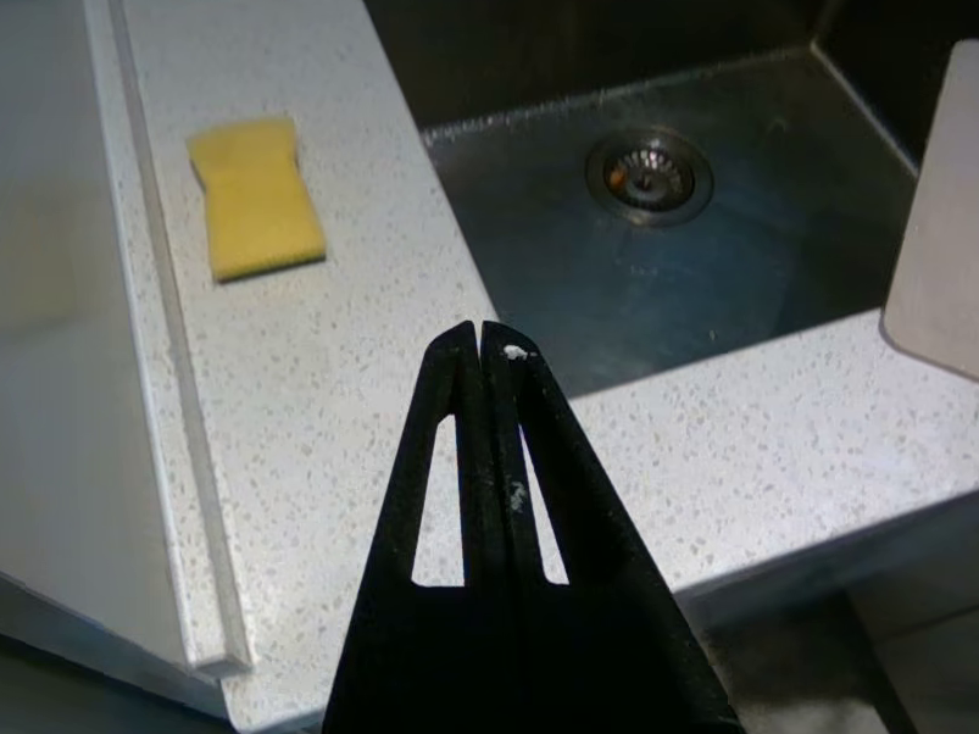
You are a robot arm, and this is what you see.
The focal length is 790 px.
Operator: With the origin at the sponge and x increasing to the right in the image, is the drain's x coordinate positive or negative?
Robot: positive
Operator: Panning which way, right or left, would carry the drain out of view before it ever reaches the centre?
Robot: left
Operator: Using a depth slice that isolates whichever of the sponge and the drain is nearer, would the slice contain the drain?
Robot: no
